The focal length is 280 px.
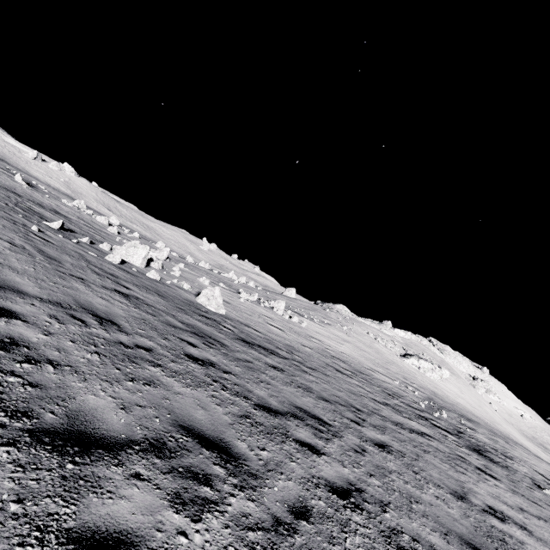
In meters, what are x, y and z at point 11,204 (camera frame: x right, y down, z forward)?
(-13.47, -3.63, 14.06)

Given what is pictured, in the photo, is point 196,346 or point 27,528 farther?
point 196,346

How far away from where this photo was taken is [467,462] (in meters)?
11.5

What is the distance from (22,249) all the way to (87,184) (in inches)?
3355

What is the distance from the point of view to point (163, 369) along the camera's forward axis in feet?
17.6

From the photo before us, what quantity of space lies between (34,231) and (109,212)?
6811cm

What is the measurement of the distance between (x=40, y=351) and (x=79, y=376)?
0.68 metres

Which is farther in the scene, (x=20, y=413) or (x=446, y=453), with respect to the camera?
(x=446, y=453)

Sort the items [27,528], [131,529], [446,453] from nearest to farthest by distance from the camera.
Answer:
[27,528] < [131,529] < [446,453]

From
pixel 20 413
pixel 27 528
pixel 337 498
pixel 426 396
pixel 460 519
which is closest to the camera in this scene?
pixel 27 528

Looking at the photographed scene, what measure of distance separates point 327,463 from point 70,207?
113 feet

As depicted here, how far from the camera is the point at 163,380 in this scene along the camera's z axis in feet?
16.2

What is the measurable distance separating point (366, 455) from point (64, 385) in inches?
256

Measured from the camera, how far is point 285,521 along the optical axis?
3227 mm

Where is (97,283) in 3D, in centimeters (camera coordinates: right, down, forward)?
(-558, 26, 864)

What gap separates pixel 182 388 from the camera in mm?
4992

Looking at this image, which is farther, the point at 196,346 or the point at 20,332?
the point at 196,346

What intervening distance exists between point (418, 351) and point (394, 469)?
66.4m

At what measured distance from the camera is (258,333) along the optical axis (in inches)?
600

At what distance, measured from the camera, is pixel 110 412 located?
135 inches

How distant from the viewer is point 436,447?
11.3 m

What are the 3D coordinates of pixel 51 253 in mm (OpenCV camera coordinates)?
(-7381, -697, 9102)

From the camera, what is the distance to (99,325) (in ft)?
18.8
